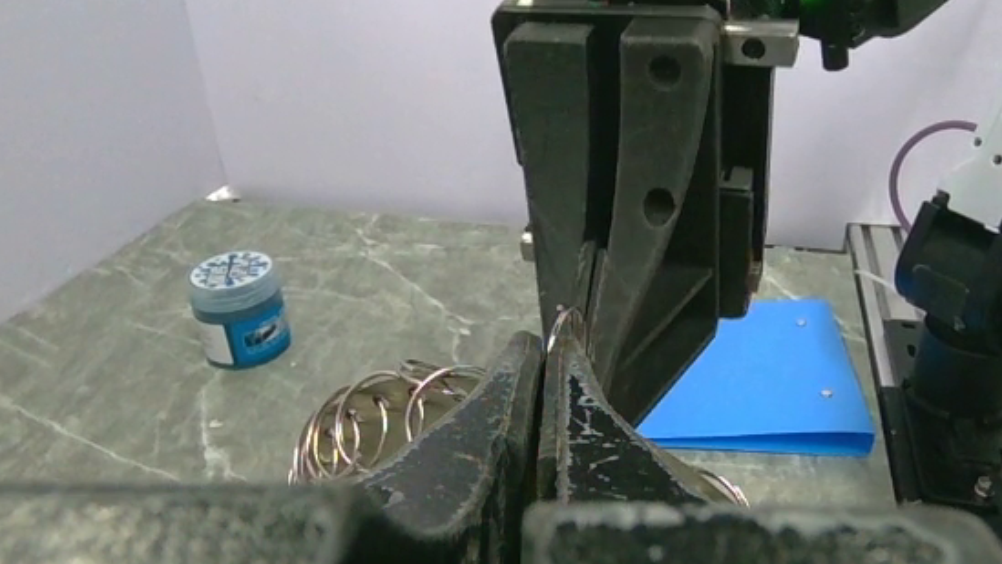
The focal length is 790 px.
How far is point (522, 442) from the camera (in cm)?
9.3
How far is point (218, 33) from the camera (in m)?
0.848
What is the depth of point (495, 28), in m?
0.204
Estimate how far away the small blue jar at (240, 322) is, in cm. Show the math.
Actual size ≈ 8.6 cm
Edge pixels: (228, 254), (249, 365)
Size in the image = √((249 − 228)² + (365 − 254)²) = 113 px
Distance from the camera = focal length × actual size / size in the image = 790 × 8.6 / 113 = 60.1 cm
